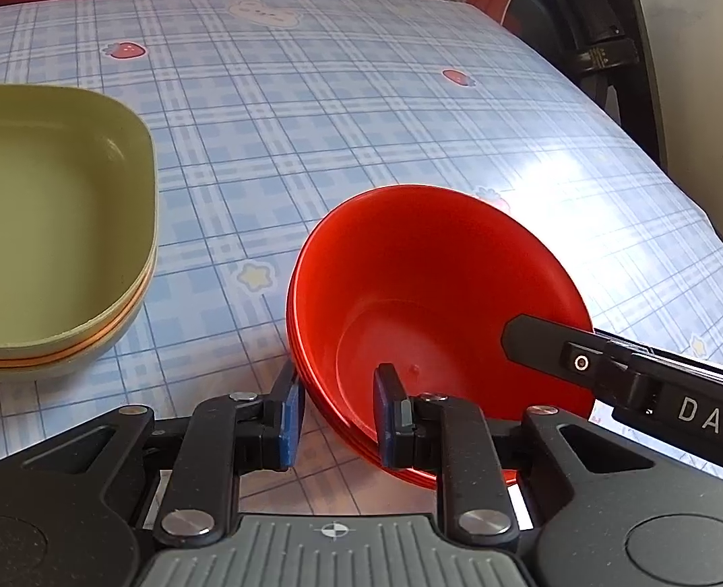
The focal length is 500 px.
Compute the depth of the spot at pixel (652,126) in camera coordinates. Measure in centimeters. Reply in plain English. I'd estimate 67.8 cm.
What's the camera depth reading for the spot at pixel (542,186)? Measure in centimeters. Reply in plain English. It's roughly 34.6 cm from the lens.
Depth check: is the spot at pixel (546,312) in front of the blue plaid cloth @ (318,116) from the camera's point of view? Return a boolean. true
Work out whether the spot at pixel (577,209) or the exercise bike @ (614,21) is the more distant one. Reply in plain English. The exercise bike @ (614,21) is deeper.
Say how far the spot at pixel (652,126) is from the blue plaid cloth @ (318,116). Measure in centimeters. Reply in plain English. Roughly 63.4 cm.
